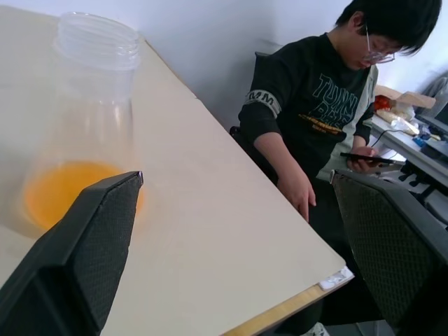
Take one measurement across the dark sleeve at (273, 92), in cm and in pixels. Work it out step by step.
True size ≈ 12.4 cm
Opposite edges: (251, 85), (290, 98)
Apparent size = √((290 − 251)² + (98 − 85)²) = 41 px
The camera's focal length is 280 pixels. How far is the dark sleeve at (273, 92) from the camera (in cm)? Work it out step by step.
Depth = focal length × true size / apparent size = 280 × 12.4 / 41 = 84.7 cm
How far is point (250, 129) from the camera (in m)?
0.780
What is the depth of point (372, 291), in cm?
7.7
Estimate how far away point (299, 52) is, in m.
0.849
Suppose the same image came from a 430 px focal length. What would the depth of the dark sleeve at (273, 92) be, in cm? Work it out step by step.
Depth = focal length × true size / apparent size = 430 × 12.4 / 41 = 130.0 cm
